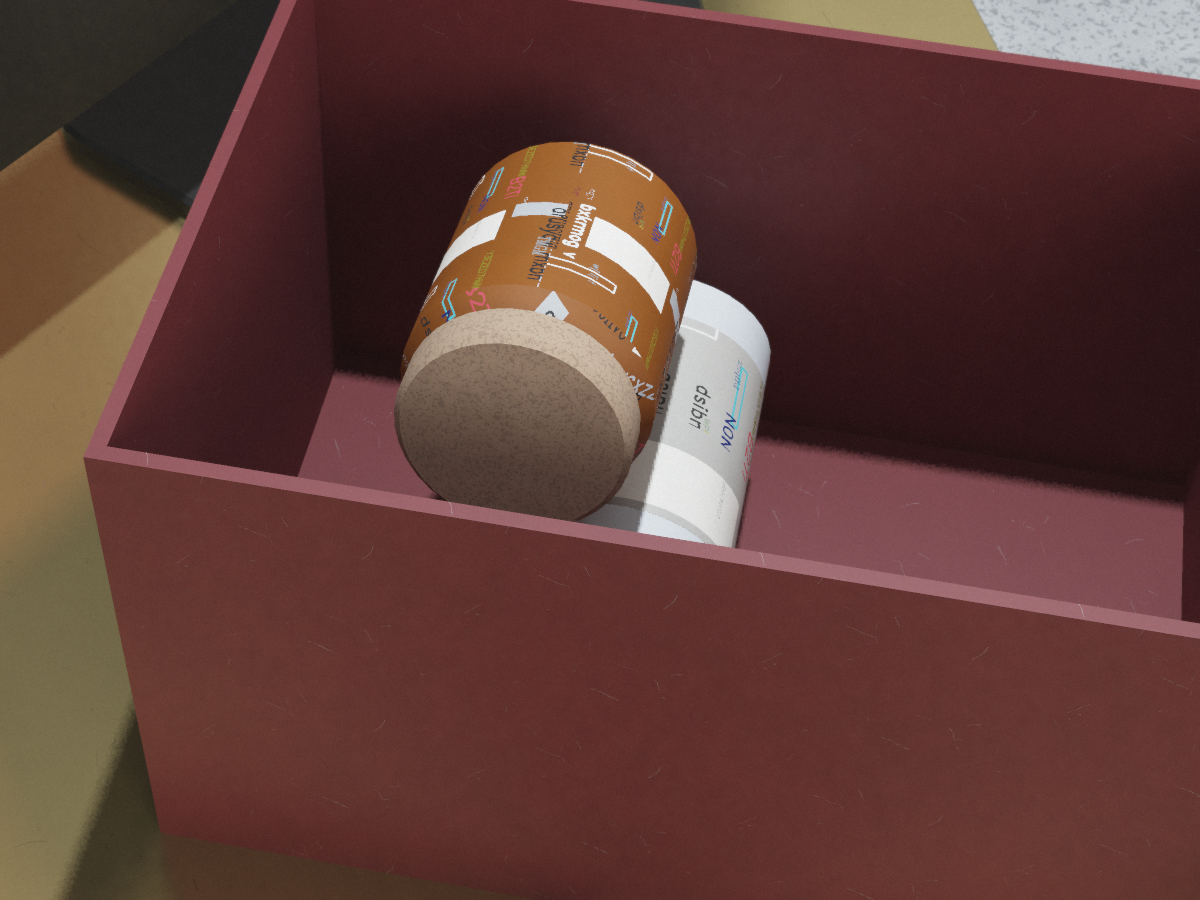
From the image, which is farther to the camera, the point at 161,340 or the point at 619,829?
the point at 619,829

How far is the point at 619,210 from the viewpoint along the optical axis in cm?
64.3

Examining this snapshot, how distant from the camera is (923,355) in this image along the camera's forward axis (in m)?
0.761

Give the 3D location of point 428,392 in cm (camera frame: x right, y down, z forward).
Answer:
(-4.5, -1.5, 60.8)

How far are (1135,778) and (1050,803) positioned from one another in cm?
2.5

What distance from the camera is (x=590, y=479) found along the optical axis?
2.022 feet

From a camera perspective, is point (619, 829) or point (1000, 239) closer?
point (619, 829)

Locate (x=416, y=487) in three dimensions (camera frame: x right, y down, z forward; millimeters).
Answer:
(-61, 12, 773)

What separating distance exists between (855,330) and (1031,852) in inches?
8.15

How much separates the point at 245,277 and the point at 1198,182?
27.9cm

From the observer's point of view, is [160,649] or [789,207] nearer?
[160,649]

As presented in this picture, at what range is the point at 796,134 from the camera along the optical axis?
2.297ft

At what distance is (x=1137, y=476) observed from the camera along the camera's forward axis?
2.576ft

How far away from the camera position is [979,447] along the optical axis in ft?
2.587

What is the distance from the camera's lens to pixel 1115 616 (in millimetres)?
538

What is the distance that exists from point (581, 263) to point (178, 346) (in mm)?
108

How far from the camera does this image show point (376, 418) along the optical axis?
2.599 feet
